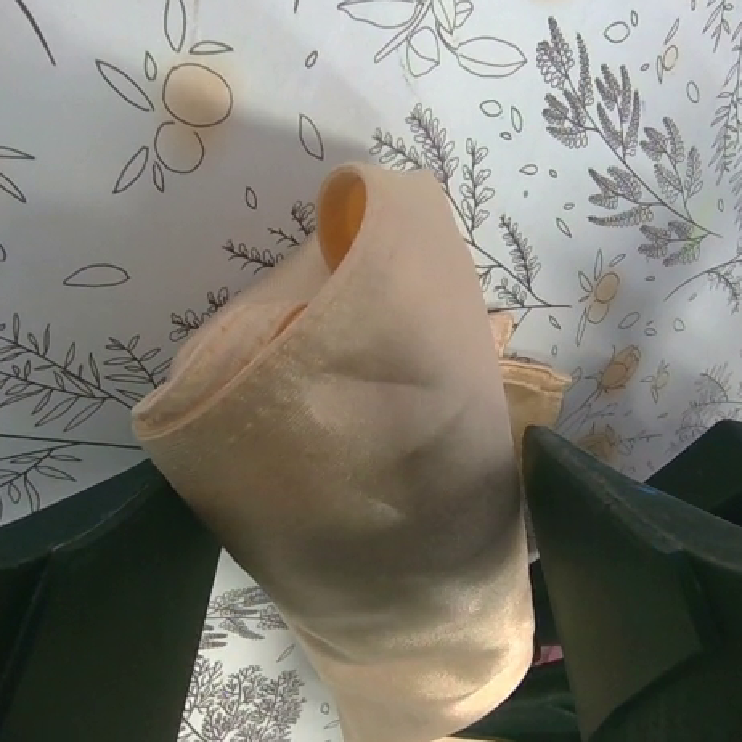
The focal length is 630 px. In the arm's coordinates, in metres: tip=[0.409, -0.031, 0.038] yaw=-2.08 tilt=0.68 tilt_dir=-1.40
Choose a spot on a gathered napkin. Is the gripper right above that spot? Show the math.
Gathered napkin: at (328, 419)
Where the gripper would land: (376, 438)
Gap right in the picture: about -0.026 m
Gap up in the picture: about 0.028 m
Picture right, in the arm's axes = (cos(yaw), sin(yaw)) = (cos(-2.08), sin(-2.08)) = (-0.487, -0.873)
Picture up, in the arm's axes = (-sin(yaw), cos(yaw)) = (0.873, -0.487)
Move = gap right * picture right + gap up * picture up = -0.026 * (-0.487, -0.873) + 0.028 * (0.873, -0.487) = (0.037, 0.009) m
New position = tip + move = (0.409, -0.031) + (0.037, 0.009) = (0.446, -0.022) m
Distance to move = sqrt(0.037^2 + 0.009^2) = 0.038 m
Lined up (within 0.02 m)? 0.038 >= 0.02, so no
